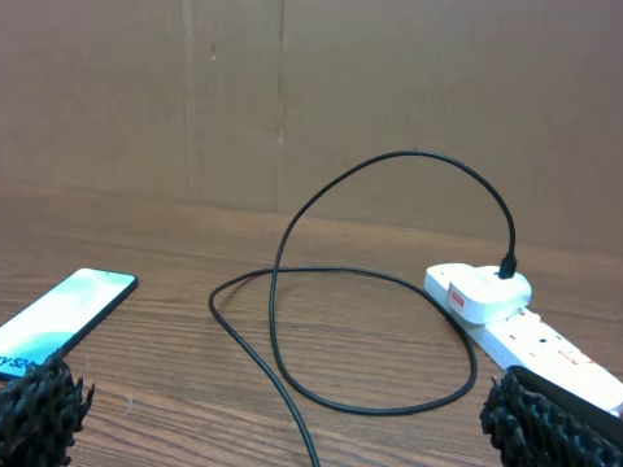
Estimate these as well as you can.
depth reading for the spot at pixel [458, 215]: 607 mm.
range to the spot at pixel [400, 27]: 530 mm.
spatial distance the spot at pixel [343, 327] to the spot at pixel [563, 61]: 415 mm.
camera depth of the spot at pixel [313, 226]: 617 mm.
deeper of the spot at pixel [343, 327] and the spot at pixel [81, 169]: The spot at pixel [81, 169].
more remote of the spot at pixel [563, 61] and the spot at pixel [61, 175]: The spot at pixel [61, 175].
3D dist the spot at pixel [400, 27] to the spot at pixel [458, 215]: 264 mm.
d(the spot at pixel [61, 175], the spot at pixel [81, 169]): 44 mm.
